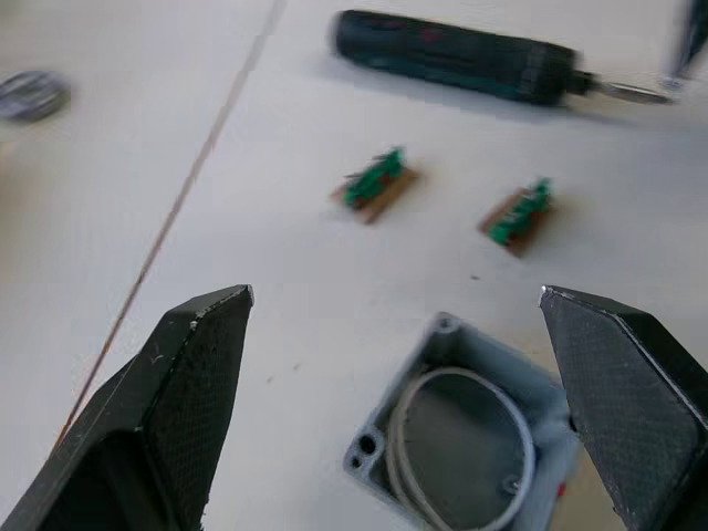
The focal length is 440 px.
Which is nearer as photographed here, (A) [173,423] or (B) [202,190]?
(A) [173,423]

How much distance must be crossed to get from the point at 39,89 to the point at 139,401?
1.167 feet

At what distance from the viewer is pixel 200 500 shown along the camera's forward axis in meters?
0.071

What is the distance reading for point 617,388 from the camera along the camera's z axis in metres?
0.073

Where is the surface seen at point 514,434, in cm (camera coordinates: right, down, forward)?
(6.5, 6.8, 17.3)

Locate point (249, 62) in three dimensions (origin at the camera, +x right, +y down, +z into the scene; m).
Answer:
(-0.081, -0.156, 0.334)

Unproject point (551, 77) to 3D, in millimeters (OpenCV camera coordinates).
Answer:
(122, -115, 266)

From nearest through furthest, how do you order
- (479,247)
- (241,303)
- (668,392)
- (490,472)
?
(668,392)
(241,303)
(490,472)
(479,247)

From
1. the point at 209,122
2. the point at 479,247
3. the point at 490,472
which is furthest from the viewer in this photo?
the point at 209,122

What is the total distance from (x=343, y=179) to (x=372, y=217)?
0.033 meters

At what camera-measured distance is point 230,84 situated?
1.055 ft

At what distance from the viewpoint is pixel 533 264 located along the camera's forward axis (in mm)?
227

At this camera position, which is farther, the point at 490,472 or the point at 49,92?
the point at 49,92

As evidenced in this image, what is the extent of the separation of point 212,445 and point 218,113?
0.911 ft

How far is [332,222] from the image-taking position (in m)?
0.246

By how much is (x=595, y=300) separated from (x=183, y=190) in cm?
24.6

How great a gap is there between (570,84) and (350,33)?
0.148m

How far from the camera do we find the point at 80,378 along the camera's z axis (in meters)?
0.212

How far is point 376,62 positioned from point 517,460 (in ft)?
0.846

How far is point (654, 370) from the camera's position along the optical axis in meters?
0.064

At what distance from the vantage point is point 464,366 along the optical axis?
0.599 feet

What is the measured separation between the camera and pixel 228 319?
8.6 centimetres

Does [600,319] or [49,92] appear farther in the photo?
[49,92]
